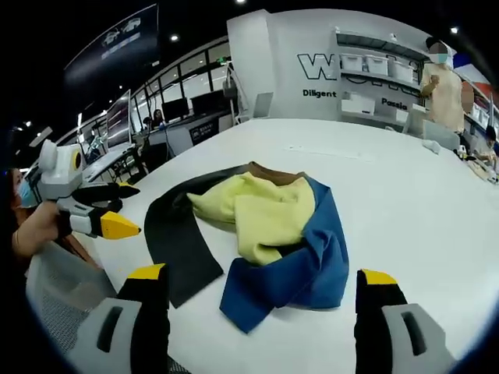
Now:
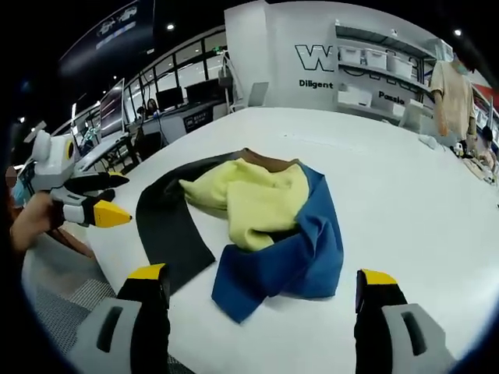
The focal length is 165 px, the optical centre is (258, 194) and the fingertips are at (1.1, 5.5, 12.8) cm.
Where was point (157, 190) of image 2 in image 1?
[165, 203]
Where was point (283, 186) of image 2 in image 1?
[290, 200]
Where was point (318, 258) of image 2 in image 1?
[324, 270]
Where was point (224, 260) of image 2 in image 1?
[233, 273]
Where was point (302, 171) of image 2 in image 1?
[308, 184]
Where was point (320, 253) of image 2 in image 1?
[325, 266]
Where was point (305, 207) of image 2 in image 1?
[311, 221]
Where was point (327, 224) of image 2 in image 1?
[333, 238]
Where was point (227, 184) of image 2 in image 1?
[234, 198]
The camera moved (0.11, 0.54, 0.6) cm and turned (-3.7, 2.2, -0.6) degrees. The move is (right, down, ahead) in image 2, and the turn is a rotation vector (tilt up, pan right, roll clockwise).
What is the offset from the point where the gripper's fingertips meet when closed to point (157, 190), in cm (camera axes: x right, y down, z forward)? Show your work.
Same point in image 1: (165, 203)
Lens distortion: too large to triangulate
Depth: about 27.7 cm
Right of the camera: about -19.7 cm
Down from the camera: about -0.9 cm
From the fingertips = (right, down, depth) - fingertips = (-19.7, -0.9, 27.7) - (1.1, 5.5, 12.8) = (-20.8, -6.4, 14.9) cm
Between the fingers? no
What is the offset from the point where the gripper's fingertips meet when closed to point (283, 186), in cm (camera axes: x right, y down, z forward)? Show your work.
Same point in image 1: (290, 200)
Lens distortion: small
Corrected for the turn = (290, 200) rotated by (3.7, -2.2, 0.6) degrees = (283, 190)
Shift in y = 190 - 186 = 4 px, too small to triangulate
Depth: about 24.9 cm
Right of the camera: about 3.9 cm
Down from the camera: about -1.3 cm
From the fingertips = (right, down, depth) - fingertips = (3.9, -1.3, 24.9) - (1.1, 5.5, 12.8) = (2.8, -6.8, 12.1) cm
Between the fingers? no
